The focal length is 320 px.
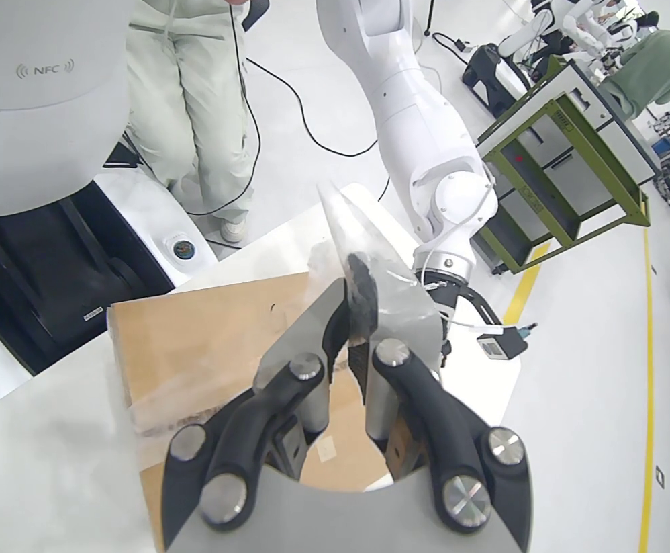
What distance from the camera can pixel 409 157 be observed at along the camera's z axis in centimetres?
38.5

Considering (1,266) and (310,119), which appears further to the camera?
(310,119)

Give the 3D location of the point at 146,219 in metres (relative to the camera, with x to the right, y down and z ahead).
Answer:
(-0.440, -0.129, 0.748)

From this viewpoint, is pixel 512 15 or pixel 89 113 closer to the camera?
pixel 89 113

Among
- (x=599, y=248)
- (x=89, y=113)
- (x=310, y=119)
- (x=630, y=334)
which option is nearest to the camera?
(x=89, y=113)

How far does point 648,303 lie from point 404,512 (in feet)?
12.908

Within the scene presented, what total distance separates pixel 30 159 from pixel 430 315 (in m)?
0.382

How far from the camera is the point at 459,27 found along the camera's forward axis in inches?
125.04

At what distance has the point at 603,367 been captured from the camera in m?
1.929

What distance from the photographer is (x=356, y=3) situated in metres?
0.362

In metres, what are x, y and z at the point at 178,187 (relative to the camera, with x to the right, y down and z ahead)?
(-0.420, -0.233, 0.859)

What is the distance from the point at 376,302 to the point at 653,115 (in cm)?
699.2

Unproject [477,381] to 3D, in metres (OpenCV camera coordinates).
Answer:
(0.288, 0.220, 0.629)

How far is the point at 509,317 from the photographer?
169.6 centimetres

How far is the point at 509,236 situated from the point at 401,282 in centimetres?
194.1

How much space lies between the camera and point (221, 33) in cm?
78.1

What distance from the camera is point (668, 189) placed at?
434.6cm

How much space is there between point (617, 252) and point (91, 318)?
383.7 centimetres

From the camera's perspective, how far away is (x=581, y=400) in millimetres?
1698

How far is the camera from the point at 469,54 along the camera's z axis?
307.7cm

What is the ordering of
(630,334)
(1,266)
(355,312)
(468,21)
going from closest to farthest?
(355,312), (1,266), (630,334), (468,21)

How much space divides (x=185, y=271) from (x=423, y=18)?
135.72 inches

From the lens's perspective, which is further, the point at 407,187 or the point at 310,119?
the point at 310,119
